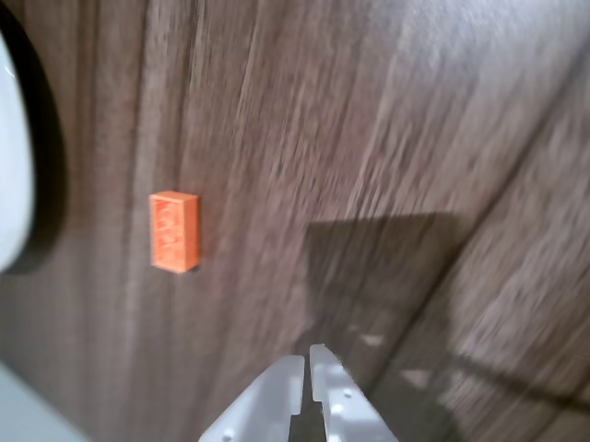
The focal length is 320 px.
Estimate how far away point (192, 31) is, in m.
0.12
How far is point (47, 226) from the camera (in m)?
0.18
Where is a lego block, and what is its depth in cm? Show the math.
Location: (173, 231)
Opposite edges: (150, 232), (199, 231)
Apparent size = √((199 − 150)² + (232 − 231)²) = 49 px
Real size ≈ 2.1 cm
Distance = focal length × real size / apparent size = 320 × 2.1 / 49 = 13.7 cm
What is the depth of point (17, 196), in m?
0.17
